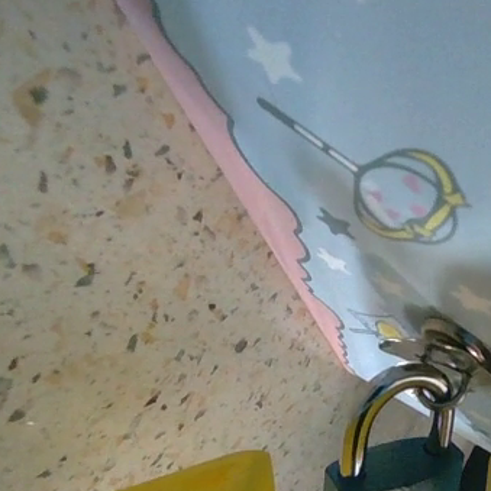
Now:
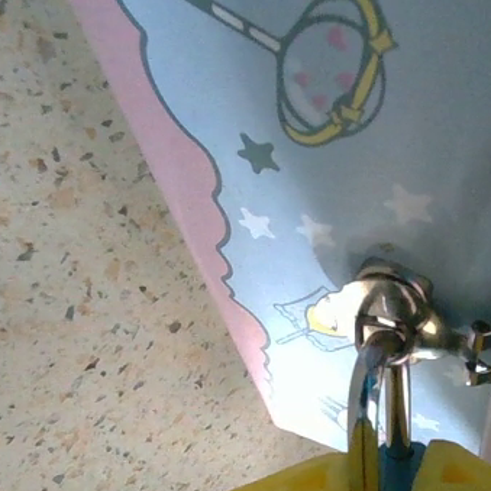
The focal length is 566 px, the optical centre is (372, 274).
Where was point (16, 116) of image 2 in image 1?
[82, 100]
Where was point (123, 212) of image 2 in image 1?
[198, 217]
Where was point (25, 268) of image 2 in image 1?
[84, 295]
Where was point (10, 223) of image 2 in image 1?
[70, 241]
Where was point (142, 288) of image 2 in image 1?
[211, 306]
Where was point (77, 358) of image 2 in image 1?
[137, 394]
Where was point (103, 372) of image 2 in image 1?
[164, 406]
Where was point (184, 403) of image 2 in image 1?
[244, 426]
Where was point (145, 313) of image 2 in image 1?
[212, 334]
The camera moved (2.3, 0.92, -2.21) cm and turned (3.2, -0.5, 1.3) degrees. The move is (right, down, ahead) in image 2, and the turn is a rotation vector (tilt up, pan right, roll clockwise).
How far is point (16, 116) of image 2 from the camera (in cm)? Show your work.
Same point in image 1: (82, 100)
Lens distortion: small
Corrected for the turn = (82, 100) rotated by (-3.2, 0.5, -1.3) degrees = (89, 141)
Parallax in x = 89 - 16 = 73 px
Pixels from centre = 89 - 372 = -283 px
Depth = (focal length × move right - pixels from centre × move ahead) / parallax = (566 × 2.3 - (-283) × (-2.21)) / 73 = (1301.8 - 625.43) / 73 = 676.37 / 73 = 9.3 cm
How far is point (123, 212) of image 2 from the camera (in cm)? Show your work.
Same point in image 1: (198, 217)
Lens distortion: small
Corrected for the turn = (198, 217) rotated by (-3.2, 0.5, -1.3) degrees = (203, 253)
Parallax in x = 203 - 123 = 80 px
Pixels from centre = 203 - 372 = -169 px
Depth = (focal length × move right - pixels from centre × move ahead) / parallax = (566 × 2.3 - (-169) × (-2.21)) / 80 = (1301.8 - 373.49) / 80 = 928.31 / 80 = 11.6 cm
